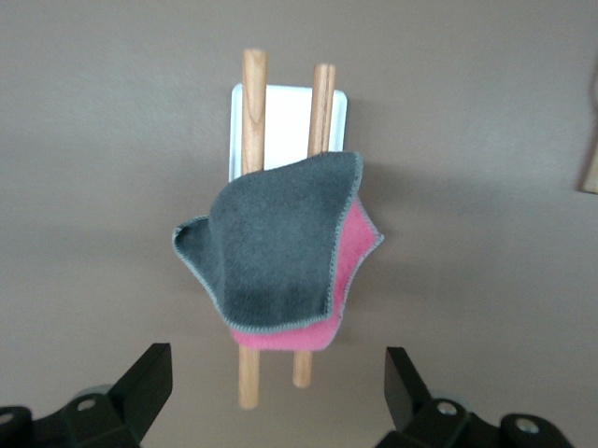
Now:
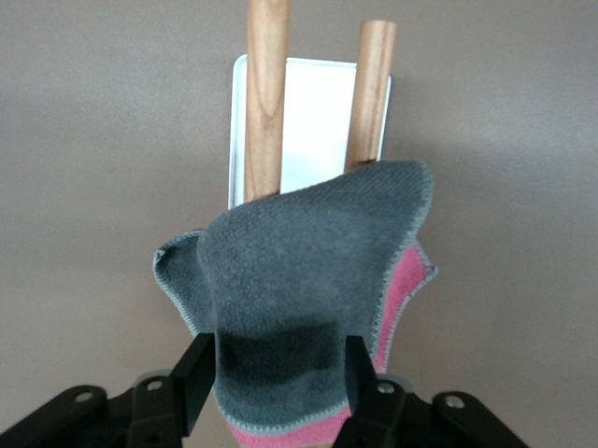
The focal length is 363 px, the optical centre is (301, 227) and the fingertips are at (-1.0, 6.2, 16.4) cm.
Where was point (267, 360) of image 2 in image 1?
[256, 279]
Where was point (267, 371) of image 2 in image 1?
[256, 287]
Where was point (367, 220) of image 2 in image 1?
[319, 188]
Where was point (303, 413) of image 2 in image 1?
[281, 320]
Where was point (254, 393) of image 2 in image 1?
[248, 301]
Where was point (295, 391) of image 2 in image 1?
[276, 303]
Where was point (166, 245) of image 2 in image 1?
[182, 225]
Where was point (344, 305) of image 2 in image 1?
[308, 247]
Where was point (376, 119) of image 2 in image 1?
[325, 125]
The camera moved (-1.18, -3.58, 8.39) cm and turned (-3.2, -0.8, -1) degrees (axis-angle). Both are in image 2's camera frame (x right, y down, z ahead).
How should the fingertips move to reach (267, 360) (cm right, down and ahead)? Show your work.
Match in image 1: (256, 279)
Lens distortion: small
Corrected for the turn = (256, 279) rotated by (3.2, 0.8, 1) degrees = (261, 258)
Parallax in y = 258 − 360 = -102 px
Pixels from centre = 258 − 227 = 31 px
Depth = (focal length × move down − pixels from centre × move ahead) ÷ parallax = (363 × (-3.58) − 31 × 8.39) ÷ (-102) = (-1299.54 − 260.09) ÷ (-102) = -1559.63 ÷ (-102) = 15.3 cm
Right of the camera = (x − centre x) × depth ÷ focal length = (267 − 301) × 15.3 ÷ 363 = -1.4 cm
Down from the camera = (y − centre y) × depth ÷ focal length = (360 − 227) × 15.3 ÷ 363 = 5.6 cm
From the fingertips = (right, down, depth) − fingertips = (-1.4, 5.6, 15.3) − (-1.0, 6.2, 16.4) = (-0.4, -0.6, -1.1) cm
Between the fingers? yes
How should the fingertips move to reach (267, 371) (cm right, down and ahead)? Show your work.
Match in image 1: (256, 287)
Lens distortion: small
Corrected for the turn = (256, 287) rotated by (3.2, 0.8, 1) degrees = (261, 266)
Parallax in y = 266 − 371 = -105 px
Pixels from centre = 266 − 227 = 39 px
Depth = (focal length × move down − pixels from centre × move ahead) ÷ parallax = (363 × (-3.58) − 39 × 8.39) ÷ (-105) = (-1299.54 − 327.21) ÷ (-105) = -1626.75 ÷ (-105) = 15.5 cm
Right of the camera = (x − centre x) × depth ÷ focal length = (267 − 301) × 15.5 ÷ 363 = -1.5 cm
Down from the camera = (y − centre y) × depth ÷ focal length = (371 − 227) × 15.5 ÷ 363 = 6.1 cm
From the fingertips = (right, down, depth) − fingertips = (-1.5, 6.1, 15.5) − (-1.0, 6.2, 16.4) = (-0.5, -0.1, -0.9) cm
Between the fingers? yes
